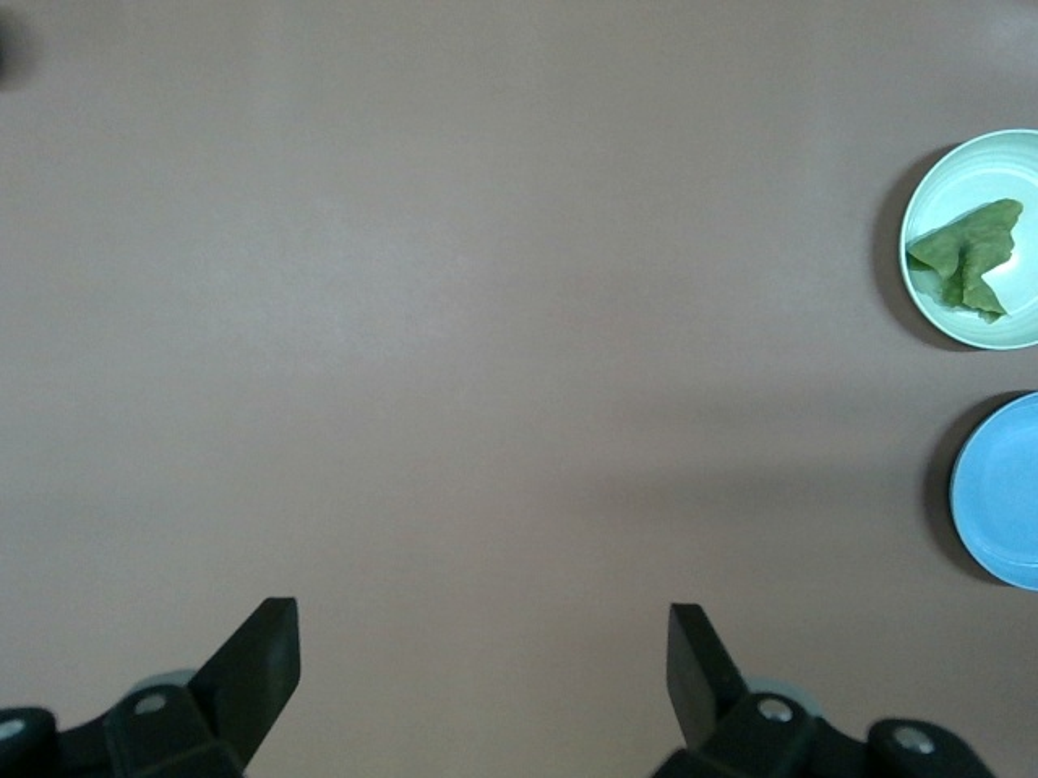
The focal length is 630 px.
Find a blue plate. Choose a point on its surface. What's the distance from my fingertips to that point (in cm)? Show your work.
Where the fingertips would meet: pixel (484, 633), depth ≈ 16.4 cm
Blue plate: pixel (996, 465), depth ≈ 60.8 cm
Forward = object depth − fingertip depth = 60.8 − 16.4 = 44.4 cm
Right of the fingertips ≈ 47.2 cm
Down from the fingertips ≈ 0.6 cm
Total distance = √(forward² + right² + down²) = √(44.4² + 47.2² + 0.6²) = 64.8 cm
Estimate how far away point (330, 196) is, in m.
0.600
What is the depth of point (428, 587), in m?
0.632
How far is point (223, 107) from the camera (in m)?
0.595
